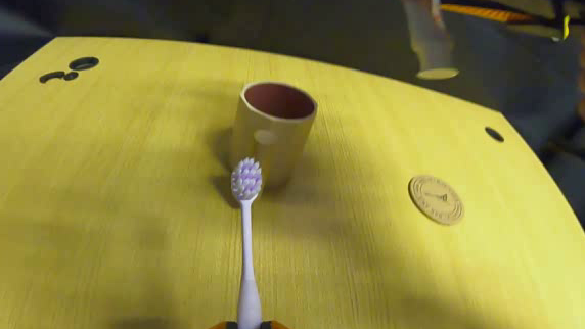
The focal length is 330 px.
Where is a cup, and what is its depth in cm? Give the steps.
Location: (278, 108)
Endpoints: (234, 121), (303, 146)
Span in pixels = √((303 − 234)² + (146 − 121)²) = 73 px
Physical span ≈ 7.2 cm
Distance = focal length × physical span / span in pixels = 330 × 7.2 / 73 = 32.5 cm
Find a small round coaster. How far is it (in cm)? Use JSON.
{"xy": [433, 195], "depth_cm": 39.7}
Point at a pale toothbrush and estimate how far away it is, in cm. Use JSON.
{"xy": [246, 178], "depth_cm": 17.3}
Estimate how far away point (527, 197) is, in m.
0.458
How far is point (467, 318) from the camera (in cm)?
27.0
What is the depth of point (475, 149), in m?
0.510
